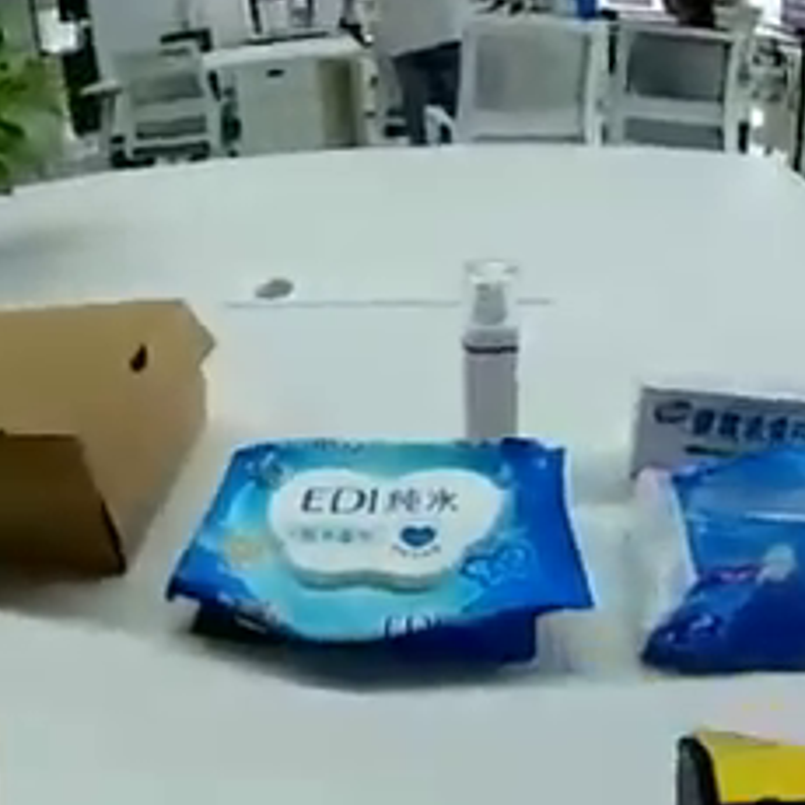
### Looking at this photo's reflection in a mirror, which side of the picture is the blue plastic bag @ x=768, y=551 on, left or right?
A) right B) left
B) left

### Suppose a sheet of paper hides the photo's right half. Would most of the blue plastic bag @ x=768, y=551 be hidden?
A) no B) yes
B) yes

